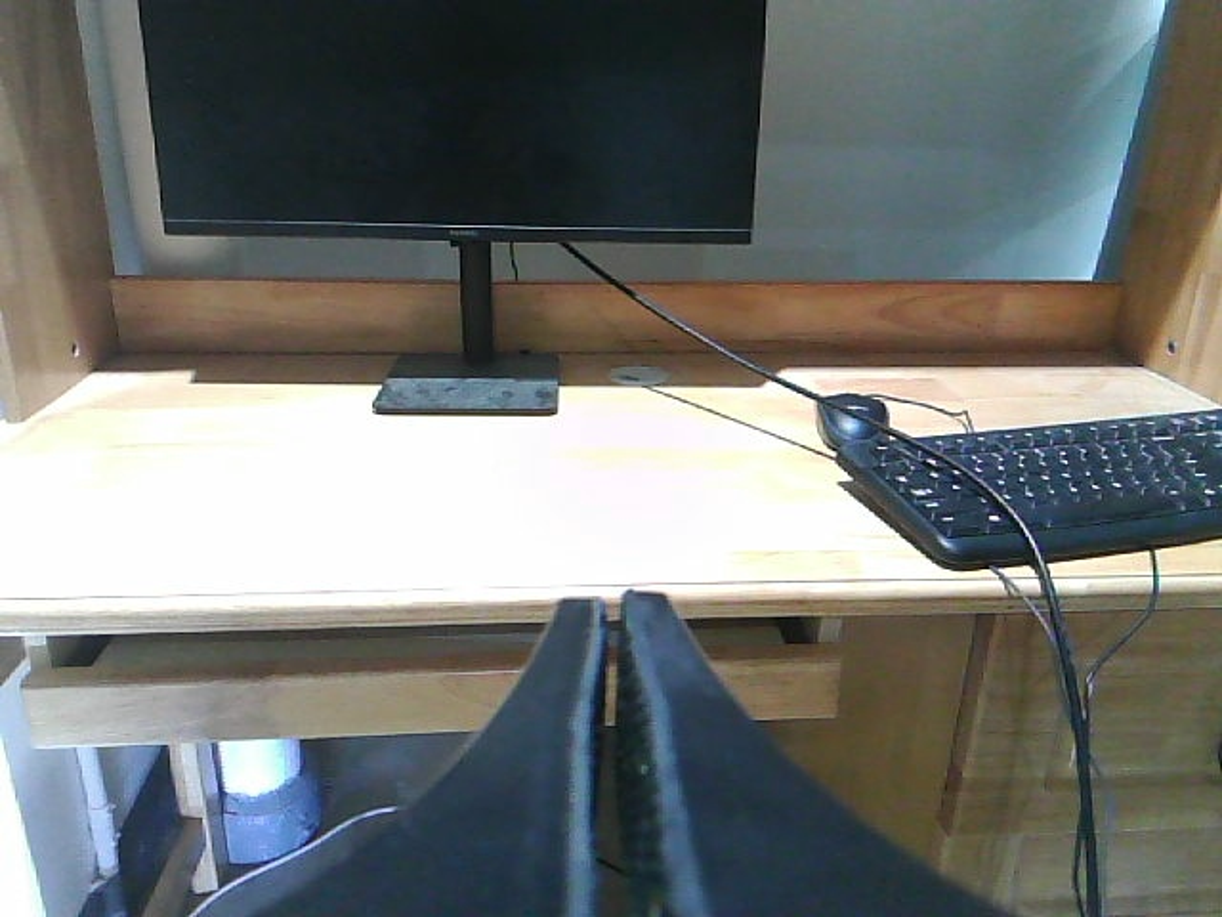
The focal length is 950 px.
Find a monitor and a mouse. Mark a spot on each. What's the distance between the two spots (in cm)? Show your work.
Monitor: pixel (459, 113), depth ≈ 84.5 cm
Mouse: pixel (852, 419), depth ≈ 83.9 cm
Offset across the image ≈ 44.2 cm
Depth offset = 84.5 − 83.9 = 0.6 cm
Straight-line distance = √(offset across the image² + depth offset²) = √(44.2² + 0.6²) = 44.2 cm
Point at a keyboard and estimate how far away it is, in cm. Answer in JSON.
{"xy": [1070, 478], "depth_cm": 72.3}
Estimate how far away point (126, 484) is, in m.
0.719
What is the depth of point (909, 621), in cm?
68.1
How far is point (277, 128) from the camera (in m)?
0.837
